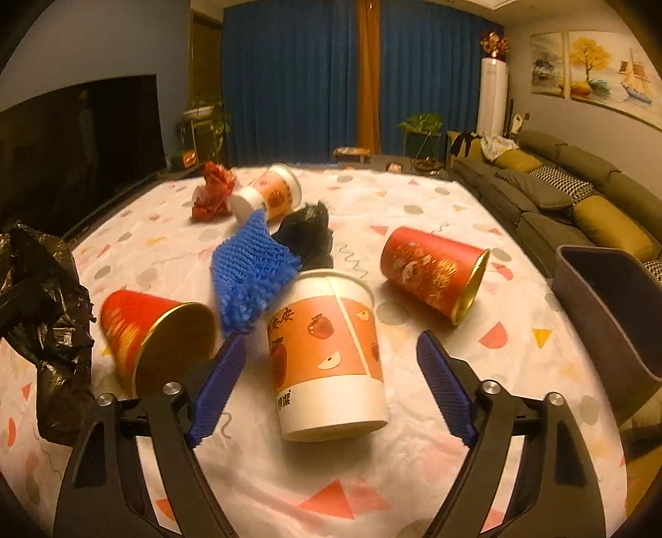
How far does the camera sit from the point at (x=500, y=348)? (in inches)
About 6.7 in from the camera.
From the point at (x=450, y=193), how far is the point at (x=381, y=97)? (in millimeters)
I'd say 2802 mm.
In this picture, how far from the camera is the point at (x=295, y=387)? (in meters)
It's about 0.105 m away.
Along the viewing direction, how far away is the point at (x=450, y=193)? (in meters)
Depth: 0.454 m.
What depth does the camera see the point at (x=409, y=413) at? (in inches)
Its depth is about 5.4 in.
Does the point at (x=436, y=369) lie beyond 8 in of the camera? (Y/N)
N.
